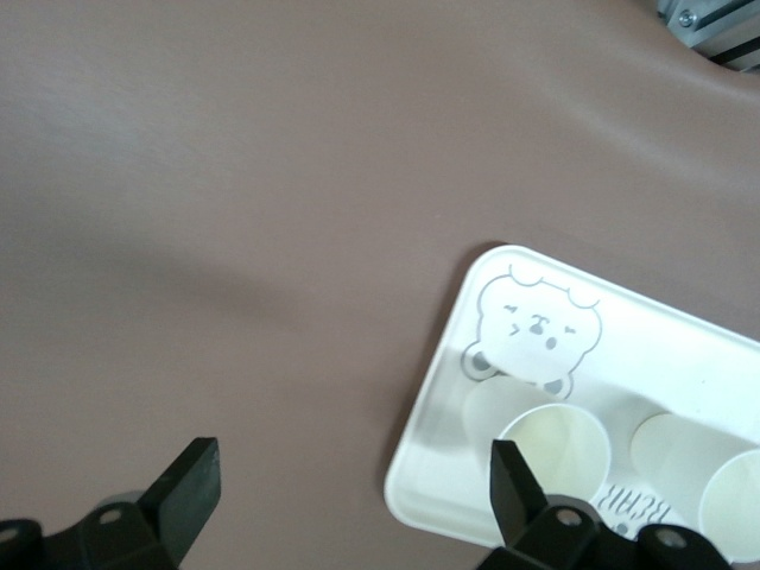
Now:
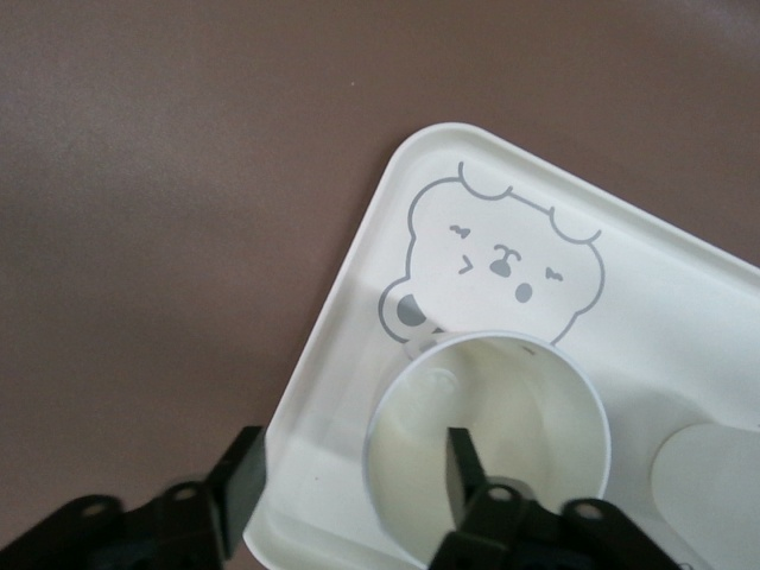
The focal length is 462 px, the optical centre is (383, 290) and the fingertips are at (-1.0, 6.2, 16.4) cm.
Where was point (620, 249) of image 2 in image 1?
[611, 310]
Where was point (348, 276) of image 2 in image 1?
[442, 344]
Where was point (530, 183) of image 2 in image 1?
[555, 274]
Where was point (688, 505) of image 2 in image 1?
[652, 465]
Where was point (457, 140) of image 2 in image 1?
[509, 253]
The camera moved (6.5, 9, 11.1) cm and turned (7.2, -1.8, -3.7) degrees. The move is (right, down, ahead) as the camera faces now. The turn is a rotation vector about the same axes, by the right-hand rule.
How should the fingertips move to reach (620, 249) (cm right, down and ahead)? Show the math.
Match in image 1: (611, 310)
Lens distortion: small
Corrected for the turn = (611, 310) rotated by (-7.2, 1.8, 3.7) degrees = (629, 385)
Shift in y = 385 - 249 = 136 px
Pixels from centre = 385 - 290 = 95 px
Depth = (focal length * move down - pixels from centre * move ahead) / shift = (462 * 9 - 95 * 11.1) / 136 = (4158 - 1054.5) / 136 = 3103.5 / 136 = 22.8 cm
Right of the camera = (x - centre x) * depth / focal length = (620 - 383) * 22.8 / 462 = 11.7 cm
Down from the camera = (y - centre y) * depth / focal length = (249 - 290) * 22.8 / 462 = -2.0 cm
From the fingertips = (right, down, depth) - fingertips = (11.7, -2.0, 22.8) - (-1.0, 6.2, 16.4) = (12.7, -8.2, 6.4) cm
Between the fingers? no
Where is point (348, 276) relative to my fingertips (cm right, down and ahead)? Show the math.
Match in image 1: (442, 344)
Lens distortion: small
Corrected for the turn = (442, 344) rotated by (-7.2, 1.8, 3.7) degrees = (453, 409)
Shift in y = 409 - 276 = 133 px
Pixels from centre = 409 - 290 = 119 px
Depth = (focal length * move down - pixels from centre * move ahead) / shift = (462 * 9 - 119 * 11.1) / 133 = (4158 - 1320.9) / 133 = 2837.1 / 133 = 21.3 cm
Right of the camera = (x - centre x) * depth / focal length = (348 - 383) * 21.3 / 462 = -1.6 cm
Down from the camera = (y - centre y) * depth / focal length = (276 - 290) * 21.3 / 462 = -0.6 cm
From the fingertips = (right, down, depth) - fingertips = (-1.6, -0.6, 21.3) - (-1.0, 6.2, 16.4) = (-0.6, -6.8, 4.9) cm
Between the fingers? no
